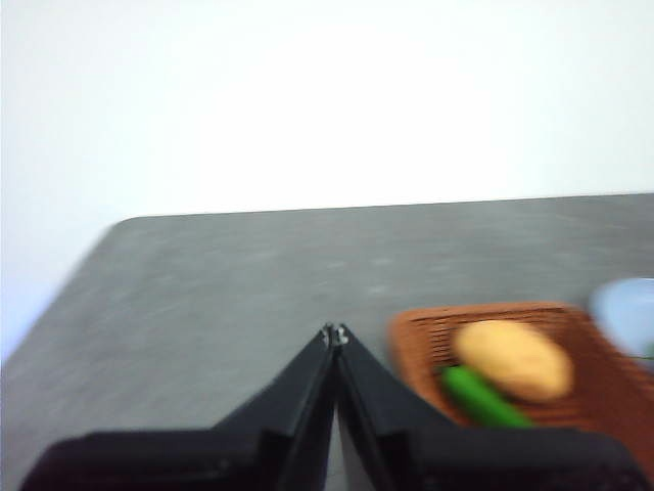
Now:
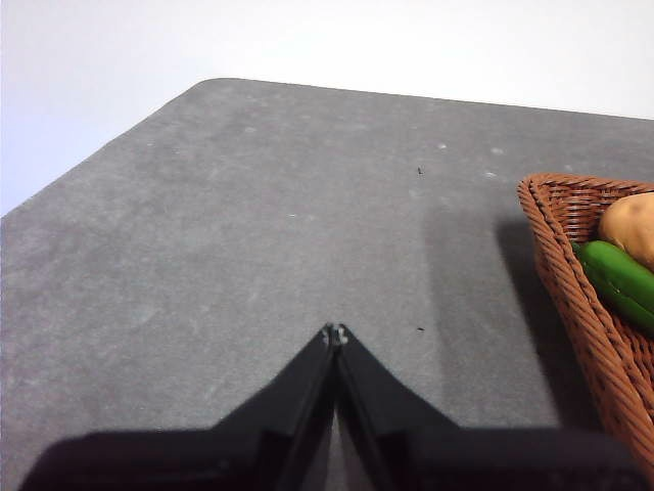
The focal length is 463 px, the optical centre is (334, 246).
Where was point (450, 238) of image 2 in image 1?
hidden
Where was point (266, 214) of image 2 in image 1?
[185, 383]
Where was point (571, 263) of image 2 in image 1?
hidden
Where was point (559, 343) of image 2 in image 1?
hidden
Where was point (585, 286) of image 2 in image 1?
hidden
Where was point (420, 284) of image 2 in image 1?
hidden
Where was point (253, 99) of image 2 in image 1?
[160, 240]
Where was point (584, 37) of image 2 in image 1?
[436, 145]
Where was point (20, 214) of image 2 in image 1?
out of view
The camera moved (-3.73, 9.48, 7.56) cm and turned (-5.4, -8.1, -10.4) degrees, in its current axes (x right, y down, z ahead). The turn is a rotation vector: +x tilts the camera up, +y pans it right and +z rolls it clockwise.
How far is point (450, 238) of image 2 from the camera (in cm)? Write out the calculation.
Match in image 1: hidden, so can't triangulate
Depth ≈ 39.0 cm
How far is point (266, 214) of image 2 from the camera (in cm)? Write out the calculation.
Match in image 1: (185, 383)
Lens distortion: small
Corrected for the turn = (185, 383) rotated by (5.4, 8.1, 10.4) degrees = (240, 311)
Disparity in y = 311 − 214 = 97 px
Pixels from centre = 311 − 246 = 65 px
Depth = (focal length × move down − pixels from centre × move ahead) / disparity = (463 × 9.48 − 65 × 7.56) / 97 = (4389.24 − 491.4) / 97 = 3897.84 / 97 = 40.2 cm
